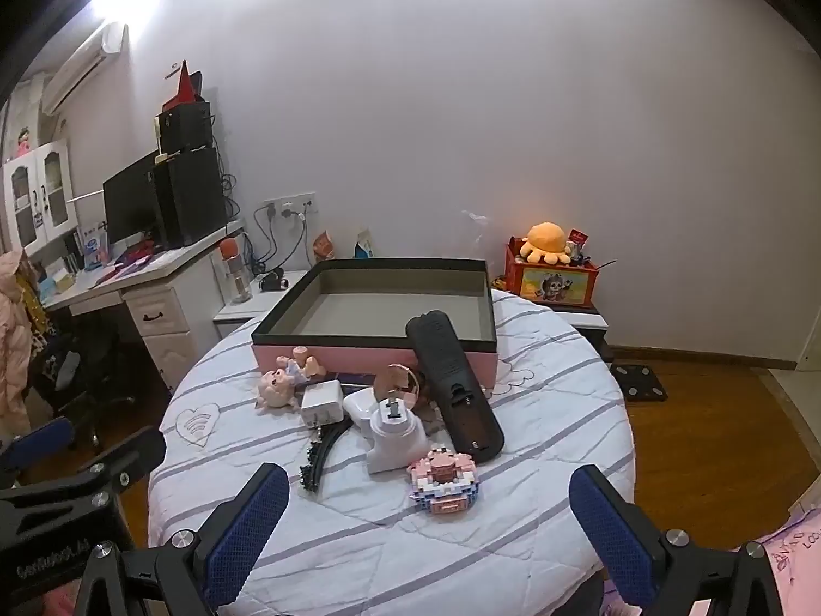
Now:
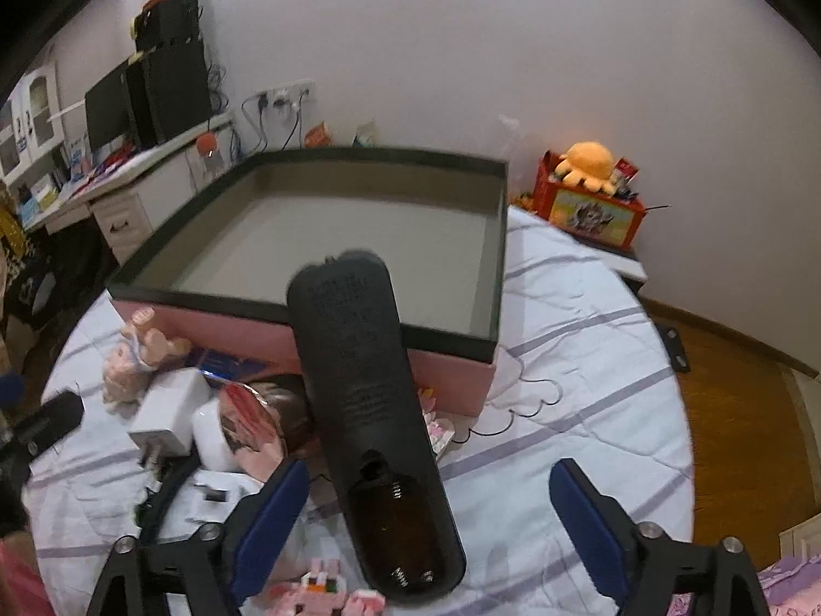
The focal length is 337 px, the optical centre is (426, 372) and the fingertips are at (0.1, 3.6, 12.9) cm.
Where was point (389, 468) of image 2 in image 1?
[464, 390]
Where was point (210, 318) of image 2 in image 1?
[338, 350]
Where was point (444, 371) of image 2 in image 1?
[476, 360]
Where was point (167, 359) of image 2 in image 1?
[315, 376]
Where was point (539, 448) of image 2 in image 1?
[526, 396]
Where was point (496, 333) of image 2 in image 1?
[496, 347]
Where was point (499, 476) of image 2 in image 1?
[509, 408]
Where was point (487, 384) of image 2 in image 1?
[495, 372]
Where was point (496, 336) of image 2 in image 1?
[496, 348]
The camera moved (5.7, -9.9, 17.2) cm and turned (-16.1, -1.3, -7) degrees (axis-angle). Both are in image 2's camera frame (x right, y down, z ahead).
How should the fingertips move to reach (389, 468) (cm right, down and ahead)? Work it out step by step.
In image 1: (464, 390)
Lens distortion: small
With the camera's turn undone = (464, 390) rotated by (16.1, 1.3, 7) degrees = (476, 299)
Parallax in y = 299 − 468 = -169 px
Pixels from centre = 299 − 372 = -73 px
Depth = (focal length × move down − pixels from centre × move ahead) ÷ parallax = (337 × (-9.9) − (-73) × 17.2) ÷ (-169) = (-3336.3 − (-1255.6)) ÷ (-169) = -2080.7 ÷ (-169) = 12.3 cm
Right of the camera = (x − centre x) × depth ÷ focal length = (389 − 426) × 12.3 ÷ 337 = -1.4 cm
Down from the camera = (y − centre y) × depth ÷ focal length = (468 − 372) × 12.3 ÷ 337 = 3.5 cm
Offset = (right, down, depth) − fingertips = (-1.4, 3.5, 12.3) − (0.1, 3.6, 12.9) = (-1.5, -0.1, -0.6) cm
Would closing now pinch that exact spot? yes
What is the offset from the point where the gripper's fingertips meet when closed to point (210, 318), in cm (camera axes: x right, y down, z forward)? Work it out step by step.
In image 1: (338, 350)
Lens distortion: too large to triangulate
Estimated depth ≈ 16.0 cm
Right of the camera ≈ -12.2 cm
Down from the camera ≈ -3.1 cm
Offset = (right, down, depth) − fingertips = (-12.2, -3.1, 16.0) − (0.1, 3.6, 12.9) = (-12.3, -6.7, 3.1) cm
Would closing now pinch that exact spot? no
